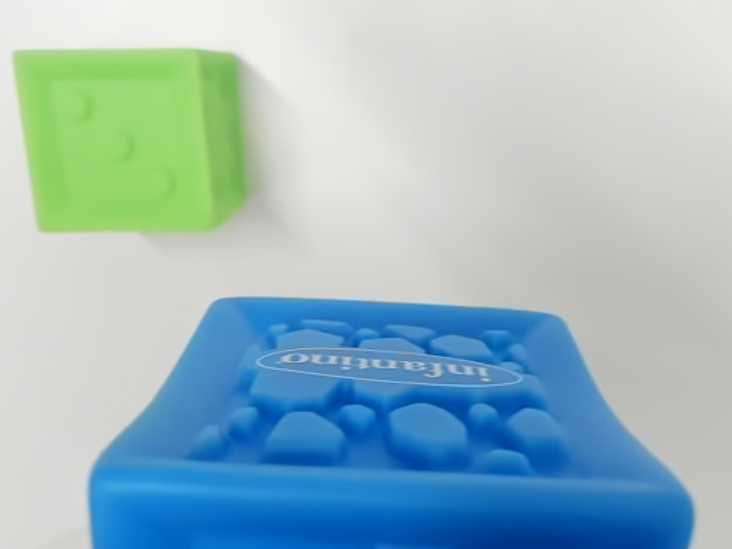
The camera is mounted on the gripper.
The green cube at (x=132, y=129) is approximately 6.8cm in width.
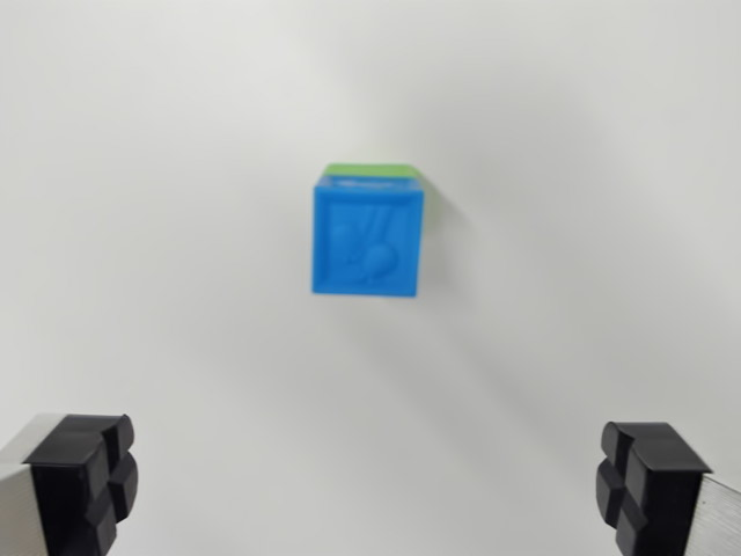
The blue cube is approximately 5.3cm in width.
